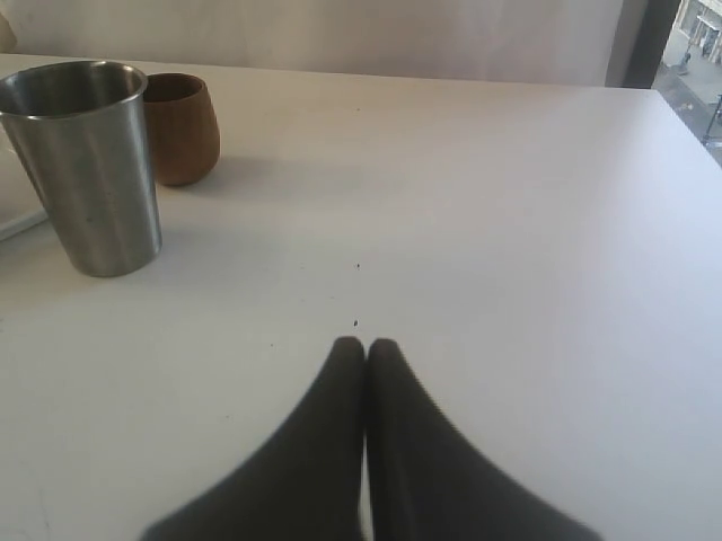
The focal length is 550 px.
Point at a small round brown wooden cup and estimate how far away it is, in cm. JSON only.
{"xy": [181, 126], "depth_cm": 42.3}
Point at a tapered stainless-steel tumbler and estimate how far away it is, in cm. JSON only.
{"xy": [85, 169], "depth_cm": 31.3}
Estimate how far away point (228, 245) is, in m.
0.40
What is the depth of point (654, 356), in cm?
32.0
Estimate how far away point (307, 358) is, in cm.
31.2
